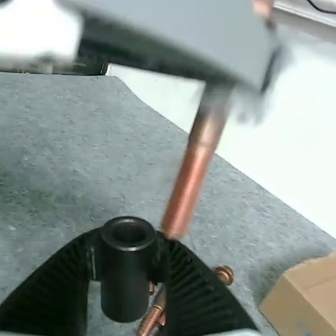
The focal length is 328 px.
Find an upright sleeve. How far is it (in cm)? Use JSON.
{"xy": [125, 271], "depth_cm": 11.2}
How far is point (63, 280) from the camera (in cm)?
9.6
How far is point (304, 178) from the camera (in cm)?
47.5
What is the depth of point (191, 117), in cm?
61.5
